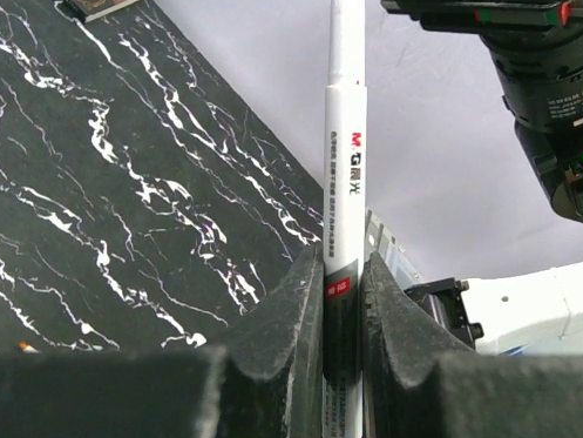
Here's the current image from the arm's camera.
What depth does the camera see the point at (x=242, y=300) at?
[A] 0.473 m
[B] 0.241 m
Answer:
[A] 0.473 m
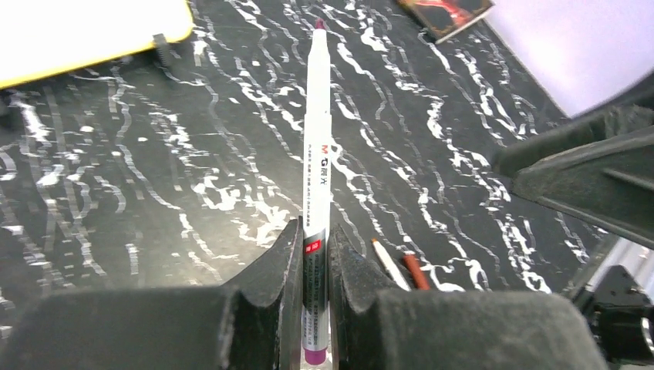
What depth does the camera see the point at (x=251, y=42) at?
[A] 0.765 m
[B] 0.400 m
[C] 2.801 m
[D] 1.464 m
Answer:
[B] 0.400 m
